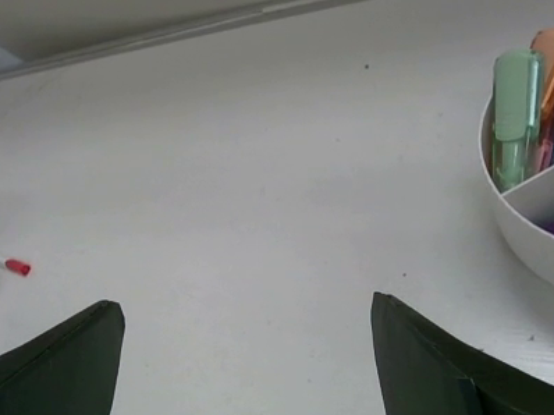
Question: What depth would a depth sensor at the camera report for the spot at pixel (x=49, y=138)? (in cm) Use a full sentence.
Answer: From the viewpoint of this photo, the spot at pixel (x=49, y=138) is 67.6 cm away.

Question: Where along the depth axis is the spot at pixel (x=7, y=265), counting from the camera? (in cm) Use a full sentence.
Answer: Looking through the camera, the spot at pixel (x=7, y=265) is about 58.5 cm away.

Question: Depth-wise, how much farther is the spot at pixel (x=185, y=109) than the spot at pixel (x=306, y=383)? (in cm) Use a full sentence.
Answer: Measured from the camera, the spot at pixel (x=185, y=109) sits behind the spot at pixel (x=306, y=383) by 20.6 cm.

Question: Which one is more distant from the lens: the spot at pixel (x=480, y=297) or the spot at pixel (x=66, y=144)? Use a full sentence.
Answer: Comparing the spot at pixel (x=66, y=144) and the spot at pixel (x=480, y=297), the more distant object is the spot at pixel (x=66, y=144).

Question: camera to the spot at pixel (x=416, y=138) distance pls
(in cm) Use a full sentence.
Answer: The spot at pixel (x=416, y=138) appears at a camera distance of 44.0 cm.

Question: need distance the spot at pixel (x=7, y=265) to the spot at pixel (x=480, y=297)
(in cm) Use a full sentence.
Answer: A straight line from the spot at pixel (x=7, y=265) to the spot at pixel (x=480, y=297) would be 48.2 cm long.

